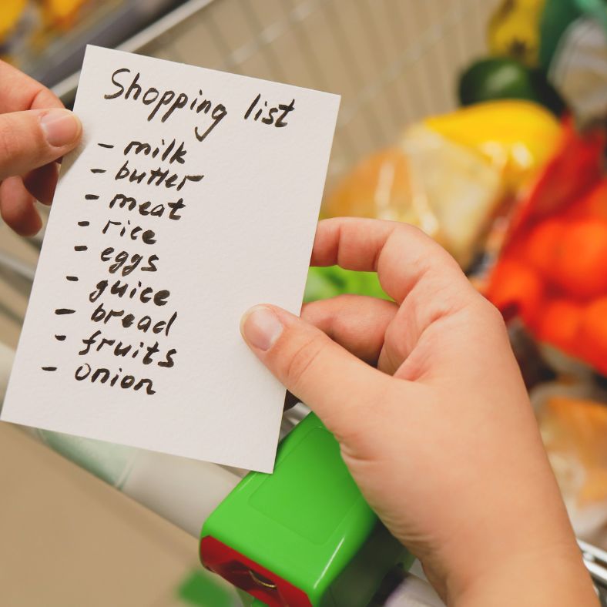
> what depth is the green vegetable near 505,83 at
Its depth is about 0.814 metres.
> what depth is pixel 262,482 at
Its depth is about 0.468 metres.
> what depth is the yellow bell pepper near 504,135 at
Its depth is about 0.780 metres.
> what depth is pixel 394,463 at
Its depth is about 0.452 metres.
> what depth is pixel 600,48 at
Its depth is about 0.728 metres.
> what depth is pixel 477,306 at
Its depth is about 0.477 metres.
